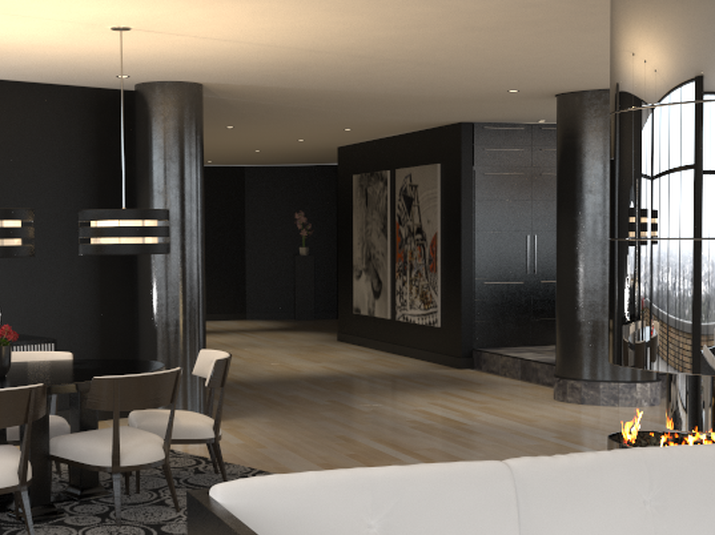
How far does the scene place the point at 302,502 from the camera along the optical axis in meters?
3.46

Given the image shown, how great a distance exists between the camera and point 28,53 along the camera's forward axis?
765 centimetres

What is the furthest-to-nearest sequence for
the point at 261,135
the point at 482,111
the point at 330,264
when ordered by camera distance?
the point at 330,264
the point at 261,135
the point at 482,111

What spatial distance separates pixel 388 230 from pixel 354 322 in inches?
67.9

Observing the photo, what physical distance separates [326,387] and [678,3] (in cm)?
694

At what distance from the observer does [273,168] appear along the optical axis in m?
20.8

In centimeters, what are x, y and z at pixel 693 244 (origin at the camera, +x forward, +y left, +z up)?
(528, -144, 10)

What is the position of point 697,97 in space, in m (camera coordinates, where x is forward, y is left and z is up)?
(5.25, -1.45, 0.73)

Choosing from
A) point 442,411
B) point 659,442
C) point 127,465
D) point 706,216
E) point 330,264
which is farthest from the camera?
point 330,264

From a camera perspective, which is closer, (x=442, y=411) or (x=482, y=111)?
(x=442, y=411)

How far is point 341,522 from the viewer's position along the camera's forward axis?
3.49m

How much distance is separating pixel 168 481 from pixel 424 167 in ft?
26.9

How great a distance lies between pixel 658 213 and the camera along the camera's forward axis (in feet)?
17.7

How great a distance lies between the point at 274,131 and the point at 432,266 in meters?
2.43

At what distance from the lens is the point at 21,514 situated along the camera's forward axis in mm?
6089

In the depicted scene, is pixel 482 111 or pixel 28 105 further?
pixel 482 111

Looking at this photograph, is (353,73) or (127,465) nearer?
(127,465)

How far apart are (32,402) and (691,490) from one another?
10.2ft

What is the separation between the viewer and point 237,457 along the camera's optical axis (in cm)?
799

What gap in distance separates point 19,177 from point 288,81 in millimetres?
2257

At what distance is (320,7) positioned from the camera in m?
6.35

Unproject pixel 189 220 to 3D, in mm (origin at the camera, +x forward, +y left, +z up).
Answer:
(9272, 1334, 375)

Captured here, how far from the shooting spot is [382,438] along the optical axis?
8.76 m
